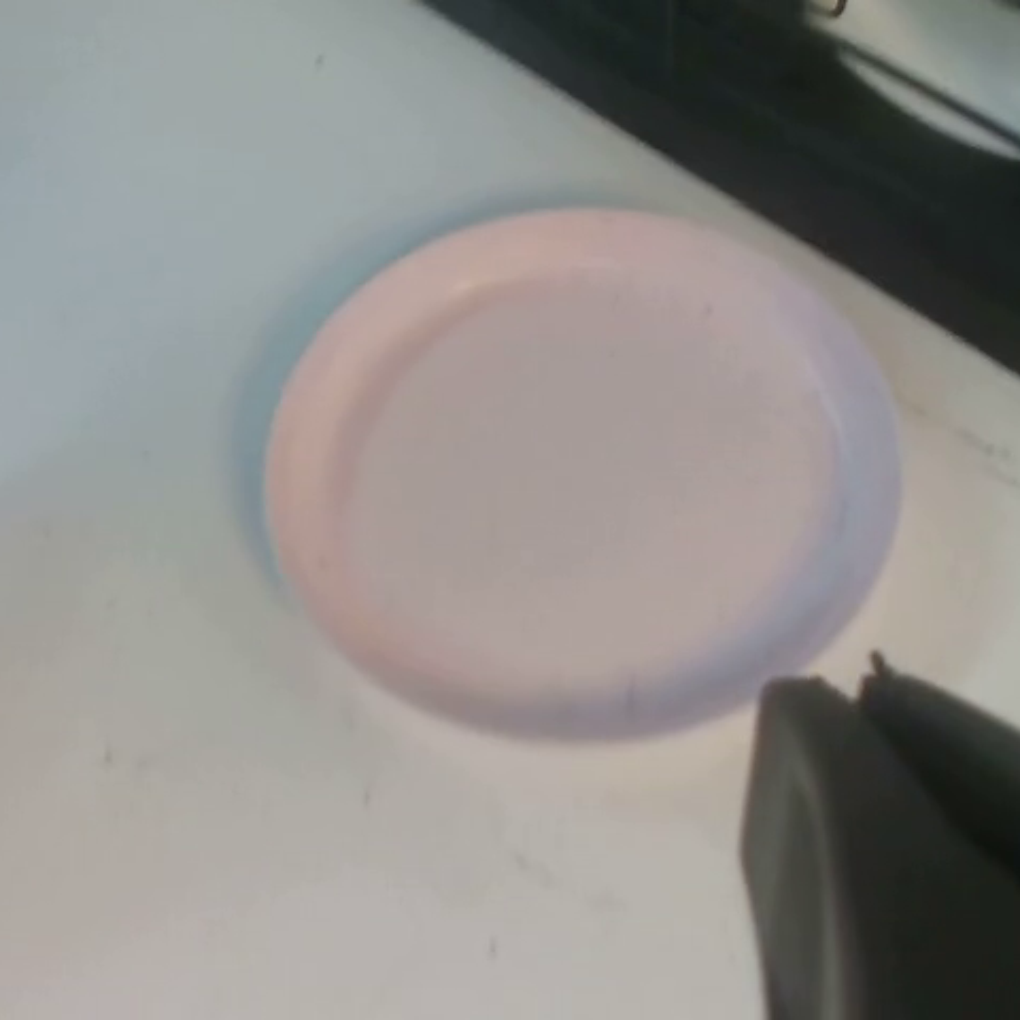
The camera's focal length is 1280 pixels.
For the pink plate at x=583, y=479, is its width over 0.08m? (yes/no)
yes

Report the depth value at the pink plate at x=583, y=479. Give it in m.
approx. 0.400m

